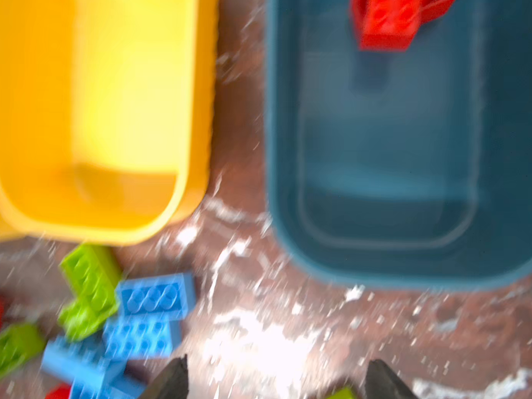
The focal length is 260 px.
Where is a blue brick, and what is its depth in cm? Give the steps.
Location: (76, 361)
Endpoints: (44, 352), (124, 368)
Size in the image = √((124 - 44)² + (368 - 352)²) = 82 px
Physical size ≈ 7.3 cm
Depth = focal length · physical size / size in the image = 260 · 7.3 / 82 = 23.1 cm
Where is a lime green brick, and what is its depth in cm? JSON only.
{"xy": [18, 344], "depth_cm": 25.9}
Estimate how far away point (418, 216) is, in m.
0.204
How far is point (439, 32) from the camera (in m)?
0.195
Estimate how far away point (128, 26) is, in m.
0.240
